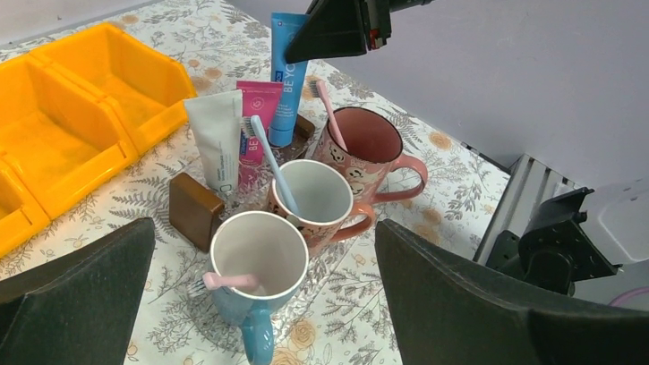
The approach depth from the fingertips to the blue toothpaste tube located at (289, 72) is about 263 mm.
The gripper's remaining advance to be level with the blue mug located at (260, 250) is 100 mm.
Compared with the jaws, the blue toothpaste tube located at (289, 72) is off to the right.
Measured along the approach axis, the fingertips are short of the pink mug located at (381, 147) by 233 mm.
With the gripper as reference, the white toothpaste tube located at (215, 110) sits to the left.
The pink mug located at (381, 147) is positioned to the gripper's right.
